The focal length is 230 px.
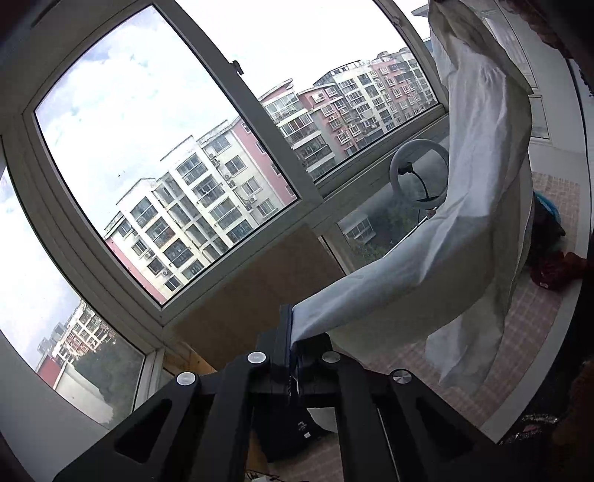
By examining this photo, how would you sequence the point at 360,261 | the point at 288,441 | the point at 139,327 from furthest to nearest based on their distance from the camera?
the point at 360,261 > the point at 139,327 > the point at 288,441

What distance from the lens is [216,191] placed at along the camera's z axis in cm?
58.0

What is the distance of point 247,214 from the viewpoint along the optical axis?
62.6 centimetres

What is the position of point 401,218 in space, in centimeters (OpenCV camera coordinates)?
(43.3, -13.0, 85.1)

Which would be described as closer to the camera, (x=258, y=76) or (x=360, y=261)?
(x=258, y=76)

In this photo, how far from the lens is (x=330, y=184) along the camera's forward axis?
67.0 cm

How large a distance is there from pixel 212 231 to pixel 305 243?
0.264 metres

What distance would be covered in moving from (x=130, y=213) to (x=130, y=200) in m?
0.036

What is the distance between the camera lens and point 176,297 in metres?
0.592

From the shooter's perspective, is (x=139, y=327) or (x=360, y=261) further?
(x=360, y=261)

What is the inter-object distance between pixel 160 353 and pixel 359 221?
81.3cm

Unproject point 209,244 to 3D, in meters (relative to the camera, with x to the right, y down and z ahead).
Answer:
(-0.240, -0.018, 0.617)

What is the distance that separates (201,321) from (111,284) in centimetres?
30.6

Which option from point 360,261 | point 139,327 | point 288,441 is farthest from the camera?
point 360,261

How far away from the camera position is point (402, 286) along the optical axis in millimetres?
87

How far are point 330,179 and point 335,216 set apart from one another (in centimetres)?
11.6

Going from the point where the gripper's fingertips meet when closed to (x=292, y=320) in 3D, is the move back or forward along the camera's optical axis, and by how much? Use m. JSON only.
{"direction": "back", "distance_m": 0.030}

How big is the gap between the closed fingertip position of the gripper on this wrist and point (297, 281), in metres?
0.514

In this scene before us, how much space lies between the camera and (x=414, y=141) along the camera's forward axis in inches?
22.35

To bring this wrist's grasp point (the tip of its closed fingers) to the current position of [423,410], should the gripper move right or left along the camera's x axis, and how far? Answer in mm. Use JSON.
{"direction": "right", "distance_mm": 40}

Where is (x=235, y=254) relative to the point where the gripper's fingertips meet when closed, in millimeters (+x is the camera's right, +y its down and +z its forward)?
(-159, -25, 478)

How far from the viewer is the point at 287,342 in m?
0.086

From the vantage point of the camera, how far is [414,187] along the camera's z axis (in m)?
0.704

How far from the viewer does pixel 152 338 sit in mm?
586

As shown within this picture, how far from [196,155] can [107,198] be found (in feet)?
0.966

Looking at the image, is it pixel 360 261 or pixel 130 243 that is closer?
pixel 130 243

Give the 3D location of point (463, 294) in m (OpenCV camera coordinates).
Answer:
(0.084, 0.022, 0.089)
